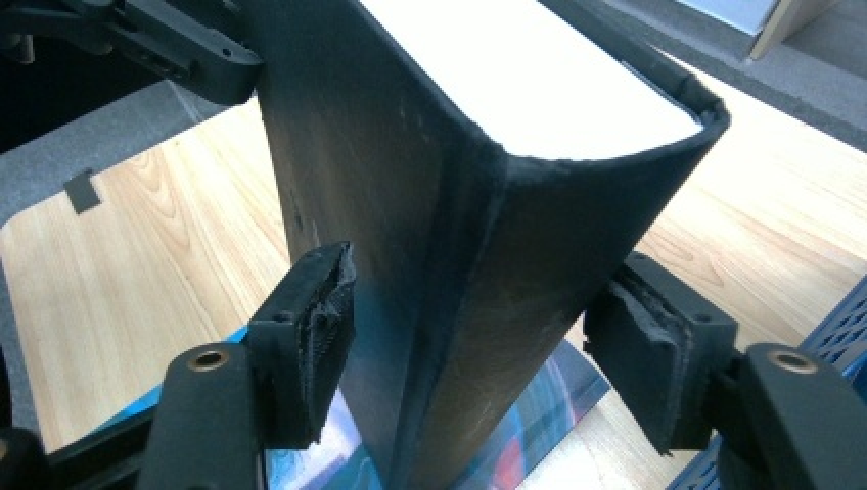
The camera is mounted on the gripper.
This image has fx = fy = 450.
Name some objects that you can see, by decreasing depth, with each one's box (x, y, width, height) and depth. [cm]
- black tape piece: [63, 169, 37, 45]; 39.2 cm
- blue glossy book: [102, 341, 507, 149]; 24.0 cm
- blue plastic basket: [669, 276, 198, 214]; 22.6 cm

